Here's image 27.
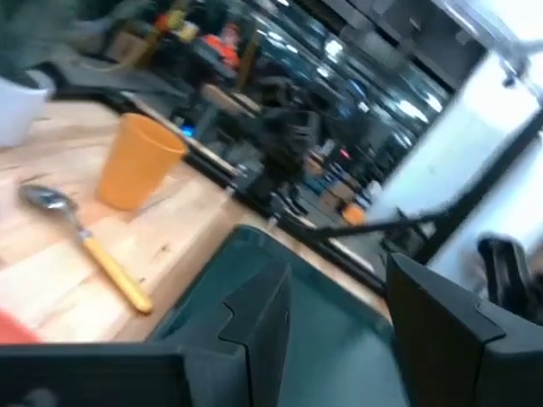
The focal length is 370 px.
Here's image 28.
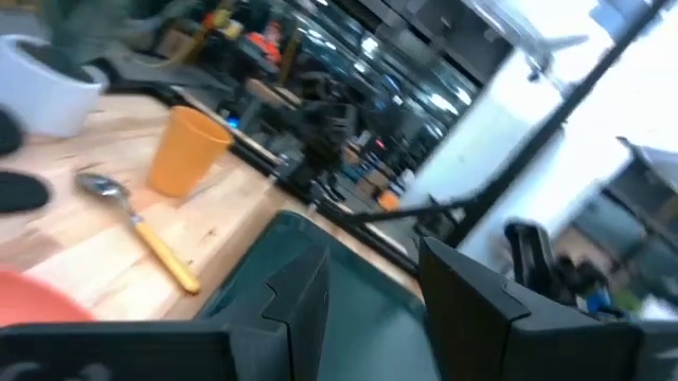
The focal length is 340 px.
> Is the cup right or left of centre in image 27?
left
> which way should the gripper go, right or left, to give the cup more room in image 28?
right
